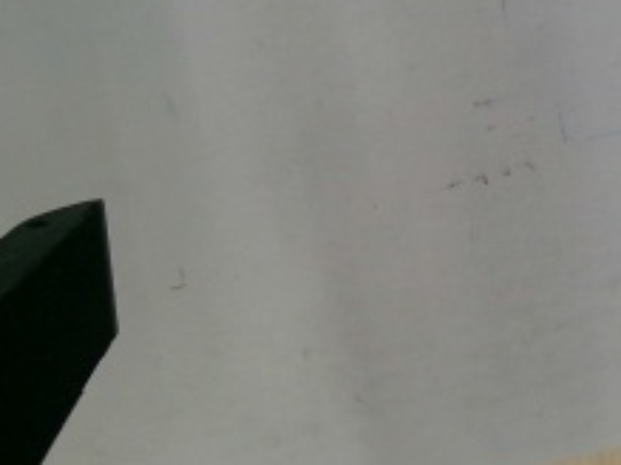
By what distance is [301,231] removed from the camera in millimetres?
226

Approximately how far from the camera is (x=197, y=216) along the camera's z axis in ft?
0.736

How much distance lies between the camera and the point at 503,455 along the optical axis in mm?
242

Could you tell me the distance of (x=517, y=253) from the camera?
22.9 centimetres

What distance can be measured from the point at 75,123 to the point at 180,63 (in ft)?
0.141

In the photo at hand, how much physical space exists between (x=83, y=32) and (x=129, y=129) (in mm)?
37

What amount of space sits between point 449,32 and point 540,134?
50 mm

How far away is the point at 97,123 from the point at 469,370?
164 millimetres

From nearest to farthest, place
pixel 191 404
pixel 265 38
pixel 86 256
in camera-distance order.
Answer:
pixel 86 256, pixel 265 38, pixel 191 404

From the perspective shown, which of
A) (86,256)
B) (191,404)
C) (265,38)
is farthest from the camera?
(191,404)

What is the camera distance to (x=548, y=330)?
0.234m

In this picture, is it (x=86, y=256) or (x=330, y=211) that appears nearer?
(x=86, y=256)

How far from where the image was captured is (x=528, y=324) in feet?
0.766

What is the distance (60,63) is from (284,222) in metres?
0.097

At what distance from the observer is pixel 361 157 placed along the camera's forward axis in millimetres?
222

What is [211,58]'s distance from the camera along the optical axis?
21.5cm

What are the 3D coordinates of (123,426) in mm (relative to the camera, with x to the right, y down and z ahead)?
(-70, 73, 237)

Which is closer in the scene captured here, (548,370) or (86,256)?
(86,256)

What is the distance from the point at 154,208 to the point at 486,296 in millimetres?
127

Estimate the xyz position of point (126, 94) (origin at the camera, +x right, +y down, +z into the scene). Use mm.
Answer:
(-65, -49, 217)

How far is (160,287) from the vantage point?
229mm

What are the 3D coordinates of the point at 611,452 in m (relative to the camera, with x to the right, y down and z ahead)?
(0.120, 0.087, 0.248)

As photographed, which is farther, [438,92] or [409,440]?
[409,440]
